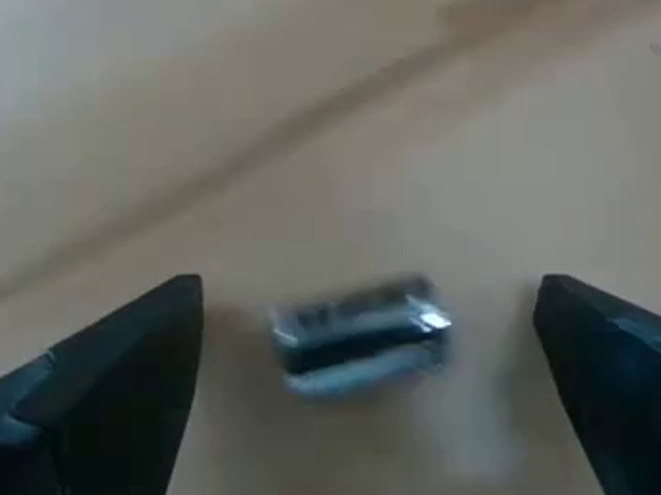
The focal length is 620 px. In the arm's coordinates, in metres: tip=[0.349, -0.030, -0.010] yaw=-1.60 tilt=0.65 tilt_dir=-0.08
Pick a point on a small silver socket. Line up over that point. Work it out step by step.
Small silver socket: at (360, 333)
Going straight down, the gripper lands at: (375, 301)
Gap right in the image ≈ -0.004 m
Gap up in the image ≈ -0.005 m
Image right, in the arm's axes = (cos(yaw), sin(yaw)) = (cos(-1.60), sin(-1.60)) = (-0.029, -1.000)
Image up, in the arm's axes = (-sin(yaw), cos(yaw)) = (1.000, -0.029)
Move = gap right × image right + gap up × image up = -0.004 × (-0.029, -1.000) + (-0.005) × (1.000, -0.029) = (-0.005, 0.004) m
Target = tip + move = (0.349, -0.030) + (-0.005, 0.004) = (0.344, -0.026) m
Distance to move = √((-0.005)² + 0.004²) = 0.006 m
Lined up to begin with (within 0.02 m)? 0.006 < 0.02, so yes
